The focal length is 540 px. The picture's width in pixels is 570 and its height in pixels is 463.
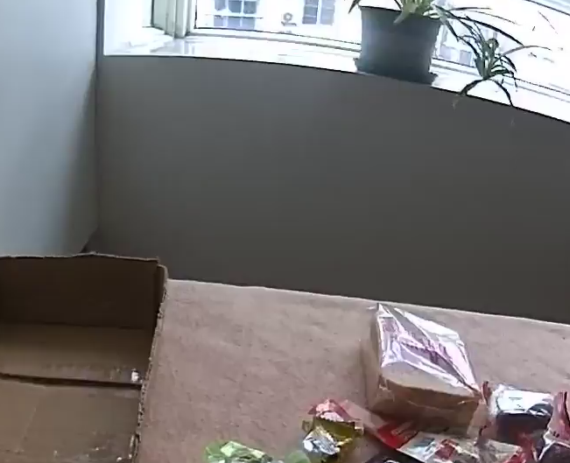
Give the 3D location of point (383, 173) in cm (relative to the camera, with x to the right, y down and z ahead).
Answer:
(16.9, -10.3, 92.5)

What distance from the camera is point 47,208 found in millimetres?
687

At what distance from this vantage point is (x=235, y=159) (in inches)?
35.77

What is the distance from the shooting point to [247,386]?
0.39m

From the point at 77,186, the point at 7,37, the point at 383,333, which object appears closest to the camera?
the point at 383,333

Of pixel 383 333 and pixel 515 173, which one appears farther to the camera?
pixel 515 173

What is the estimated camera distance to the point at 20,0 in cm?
52.9

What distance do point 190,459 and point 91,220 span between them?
26.33 inches

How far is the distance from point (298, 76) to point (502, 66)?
0.32 metres

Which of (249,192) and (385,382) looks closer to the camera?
(385,382)

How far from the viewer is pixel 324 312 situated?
1.637 ft

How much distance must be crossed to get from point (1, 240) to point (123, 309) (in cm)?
22.8

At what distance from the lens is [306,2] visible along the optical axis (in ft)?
5.08

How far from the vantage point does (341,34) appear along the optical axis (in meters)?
1.58

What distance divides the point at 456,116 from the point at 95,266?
0.69 meters

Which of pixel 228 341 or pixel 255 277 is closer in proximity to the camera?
pixel 228 341

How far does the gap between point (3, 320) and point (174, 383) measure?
172mm

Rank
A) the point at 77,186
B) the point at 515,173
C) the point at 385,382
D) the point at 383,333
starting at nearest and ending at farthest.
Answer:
the point at 385,382, the point at 383,333, the point at 77,186, the point at 515,173

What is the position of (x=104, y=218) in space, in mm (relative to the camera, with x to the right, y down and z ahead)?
(-322, -31, 938)

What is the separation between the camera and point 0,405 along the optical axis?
12.74 inches

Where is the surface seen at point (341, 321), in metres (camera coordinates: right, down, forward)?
(0.053, 0.082, 0.491)

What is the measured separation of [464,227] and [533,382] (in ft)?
1.81

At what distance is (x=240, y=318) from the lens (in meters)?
0.47
